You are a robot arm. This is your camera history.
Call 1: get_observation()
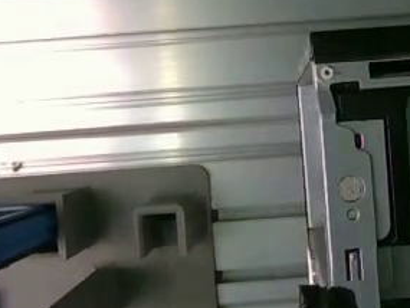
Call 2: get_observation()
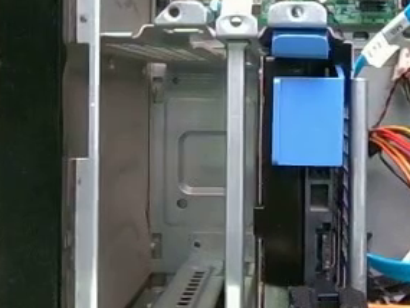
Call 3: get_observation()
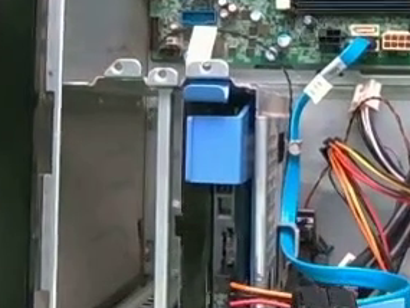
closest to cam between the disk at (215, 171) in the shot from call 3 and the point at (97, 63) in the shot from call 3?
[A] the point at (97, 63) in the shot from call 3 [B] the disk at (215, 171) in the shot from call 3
[B] the disk at (215, 171) in the shot from call 3
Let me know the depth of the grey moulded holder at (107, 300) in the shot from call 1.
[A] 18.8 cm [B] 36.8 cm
[B] 36.8 cm
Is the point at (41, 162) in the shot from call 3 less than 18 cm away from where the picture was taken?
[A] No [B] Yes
[A] No
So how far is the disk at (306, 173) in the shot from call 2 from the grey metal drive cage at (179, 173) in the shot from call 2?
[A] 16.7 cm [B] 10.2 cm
[A] 16.7 cm
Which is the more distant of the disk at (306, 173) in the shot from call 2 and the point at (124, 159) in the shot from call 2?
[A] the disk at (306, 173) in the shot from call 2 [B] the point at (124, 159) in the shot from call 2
[B] the point at (124, 159) in the shot from call 2
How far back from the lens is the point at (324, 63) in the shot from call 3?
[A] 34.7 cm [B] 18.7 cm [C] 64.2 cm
[A] 34.7 cm
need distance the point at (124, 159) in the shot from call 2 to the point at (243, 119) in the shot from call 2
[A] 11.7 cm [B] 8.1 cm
[A] 11.7 cm
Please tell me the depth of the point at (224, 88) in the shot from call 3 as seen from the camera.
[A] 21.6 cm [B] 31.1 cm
[A] 21.6 cm
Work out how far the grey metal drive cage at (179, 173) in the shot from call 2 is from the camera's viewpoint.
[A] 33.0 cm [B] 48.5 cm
[A] 33.0 cm
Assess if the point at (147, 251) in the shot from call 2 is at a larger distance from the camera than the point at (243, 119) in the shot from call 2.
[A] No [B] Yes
[B] Yes
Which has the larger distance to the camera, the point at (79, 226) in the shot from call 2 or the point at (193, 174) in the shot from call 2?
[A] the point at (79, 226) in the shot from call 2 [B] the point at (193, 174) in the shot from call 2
[B] the point at (193, 174) in the shot from call 2
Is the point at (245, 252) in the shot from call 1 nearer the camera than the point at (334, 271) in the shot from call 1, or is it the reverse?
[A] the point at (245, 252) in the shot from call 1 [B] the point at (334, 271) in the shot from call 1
[B] the point at (334, 271) in the shot from call 1
